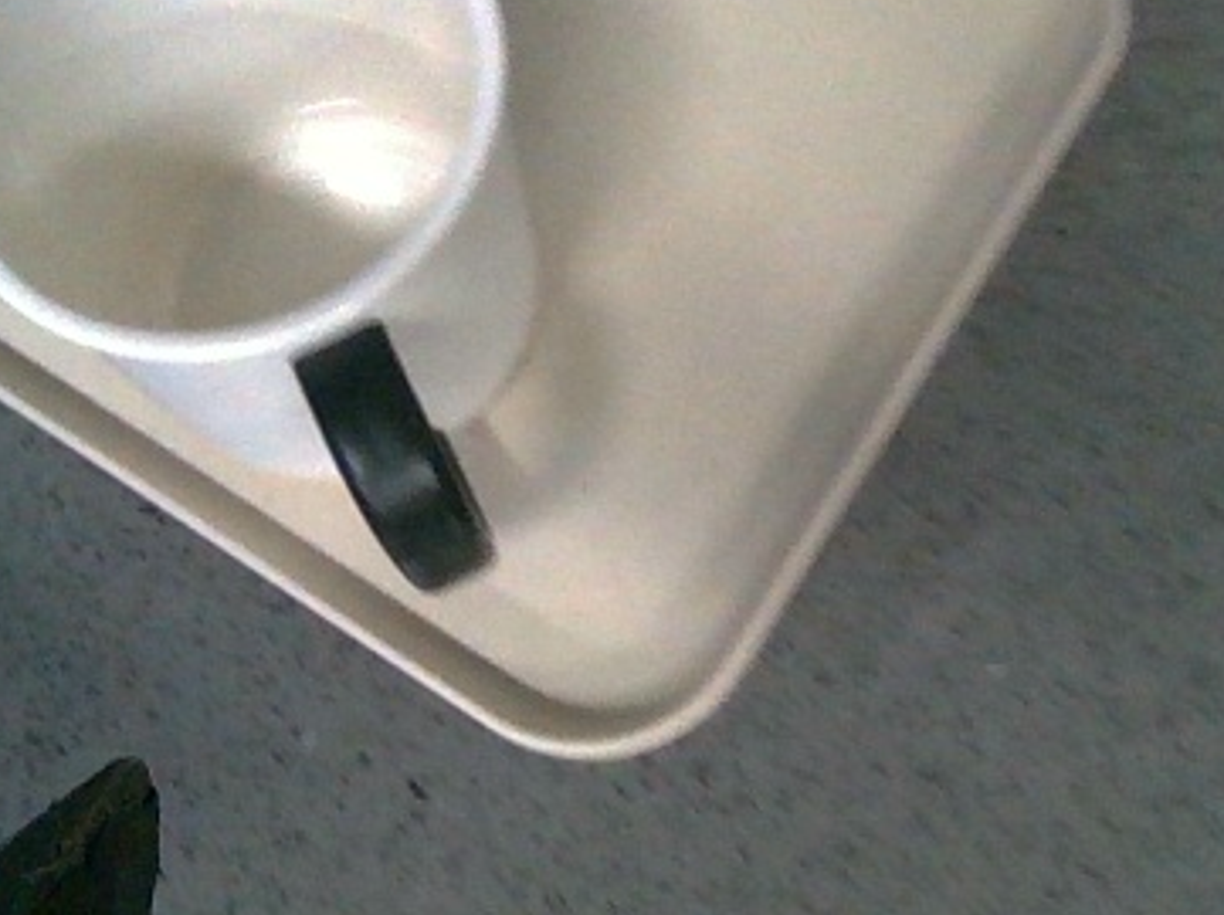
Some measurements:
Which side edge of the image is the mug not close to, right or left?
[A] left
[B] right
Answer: B
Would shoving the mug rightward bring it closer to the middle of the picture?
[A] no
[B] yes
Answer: B
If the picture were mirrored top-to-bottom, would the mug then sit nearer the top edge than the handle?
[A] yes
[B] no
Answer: B
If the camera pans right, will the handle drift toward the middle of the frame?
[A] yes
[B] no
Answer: B
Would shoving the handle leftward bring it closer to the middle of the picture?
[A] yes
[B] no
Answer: B
